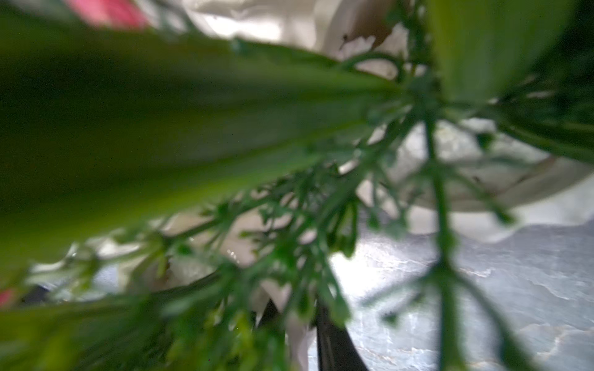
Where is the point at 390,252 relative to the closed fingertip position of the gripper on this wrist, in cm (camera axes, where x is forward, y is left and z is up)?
(4.5, -6.1, 0.6)

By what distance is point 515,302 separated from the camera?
125 millimetres

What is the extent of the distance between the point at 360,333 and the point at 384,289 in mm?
38

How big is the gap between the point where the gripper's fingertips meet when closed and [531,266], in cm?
13.6

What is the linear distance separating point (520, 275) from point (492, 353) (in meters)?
0.051

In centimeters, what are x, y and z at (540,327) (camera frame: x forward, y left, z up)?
(12.3, -14.3, -8.2)

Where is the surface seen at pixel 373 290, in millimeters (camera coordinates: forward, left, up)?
(147, -53, -72)

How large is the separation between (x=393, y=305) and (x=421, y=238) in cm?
5.0

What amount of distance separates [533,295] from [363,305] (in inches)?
3.82

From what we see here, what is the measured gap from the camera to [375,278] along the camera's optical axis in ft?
0.476

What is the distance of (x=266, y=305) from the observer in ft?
0.280

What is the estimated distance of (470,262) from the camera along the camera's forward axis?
0.128 metres

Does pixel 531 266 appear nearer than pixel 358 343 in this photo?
Yes

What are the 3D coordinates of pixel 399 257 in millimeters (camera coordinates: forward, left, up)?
(139, -67, -48)

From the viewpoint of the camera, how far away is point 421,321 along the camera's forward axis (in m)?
0.141

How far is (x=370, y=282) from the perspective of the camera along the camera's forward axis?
5.76 inches

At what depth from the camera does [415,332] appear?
0.469 feet

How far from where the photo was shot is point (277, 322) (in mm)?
73

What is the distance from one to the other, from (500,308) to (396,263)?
62mm

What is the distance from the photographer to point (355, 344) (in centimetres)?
15.6

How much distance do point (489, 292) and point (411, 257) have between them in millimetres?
48
